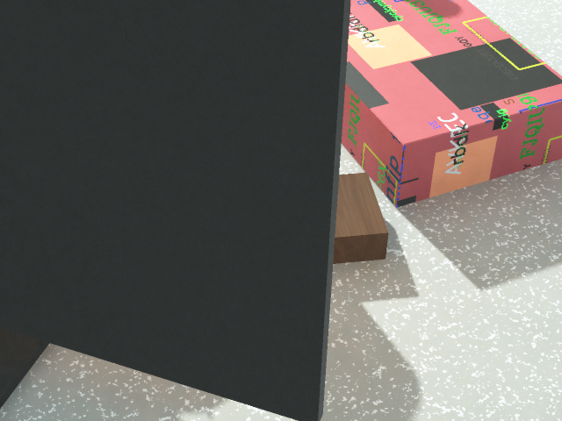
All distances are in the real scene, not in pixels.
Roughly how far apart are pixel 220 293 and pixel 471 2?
0.612m

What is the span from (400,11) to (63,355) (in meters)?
0.413

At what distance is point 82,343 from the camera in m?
0.508

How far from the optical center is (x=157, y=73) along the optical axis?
38.0 centimetres

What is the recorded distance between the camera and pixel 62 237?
18.15 inches

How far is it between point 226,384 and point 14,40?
0.195 meters

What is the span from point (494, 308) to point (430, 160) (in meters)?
0.122

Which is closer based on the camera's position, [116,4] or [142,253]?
[116,4]

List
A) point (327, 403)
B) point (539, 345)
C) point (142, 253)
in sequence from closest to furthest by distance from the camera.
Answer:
1. point (142, 253)
2. point (327, 403)
3. point (539, 345)

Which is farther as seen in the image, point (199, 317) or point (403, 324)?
point (403, 324)

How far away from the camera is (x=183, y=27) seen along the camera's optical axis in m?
0.362

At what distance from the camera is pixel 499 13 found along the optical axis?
94.8 centimetres

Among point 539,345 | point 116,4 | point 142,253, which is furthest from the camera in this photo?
point 539,345

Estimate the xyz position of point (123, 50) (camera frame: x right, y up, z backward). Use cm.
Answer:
(-6.1, 6.2, -37.9)

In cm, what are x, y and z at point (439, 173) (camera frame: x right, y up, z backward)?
(11.6, 2.7, -71.8)

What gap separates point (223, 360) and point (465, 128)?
30.6 centimetres

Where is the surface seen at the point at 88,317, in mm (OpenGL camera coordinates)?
(-96, -53, -492)

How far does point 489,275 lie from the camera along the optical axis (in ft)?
2.191

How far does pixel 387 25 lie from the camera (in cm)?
81.0

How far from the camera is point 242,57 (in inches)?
14.19

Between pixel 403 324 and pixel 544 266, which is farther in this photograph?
pixel 544 266

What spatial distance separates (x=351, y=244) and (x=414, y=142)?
0.285 feet

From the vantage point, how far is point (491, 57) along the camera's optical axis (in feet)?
2.540
